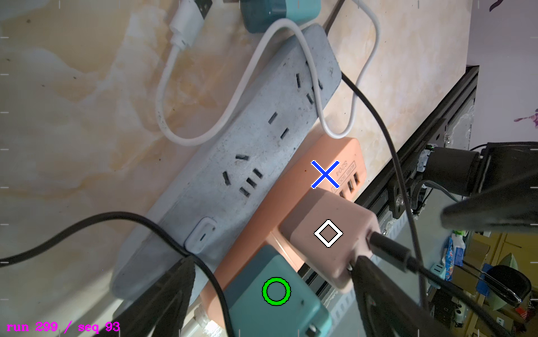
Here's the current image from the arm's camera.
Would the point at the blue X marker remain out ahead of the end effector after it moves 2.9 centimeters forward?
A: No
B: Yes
B

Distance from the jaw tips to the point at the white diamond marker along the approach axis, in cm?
1.4 centimeters

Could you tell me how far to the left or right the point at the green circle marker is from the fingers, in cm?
0.3 centimeters to the right

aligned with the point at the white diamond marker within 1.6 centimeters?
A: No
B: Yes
A

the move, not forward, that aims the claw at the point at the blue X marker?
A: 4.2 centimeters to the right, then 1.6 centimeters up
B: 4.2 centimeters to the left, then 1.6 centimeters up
A

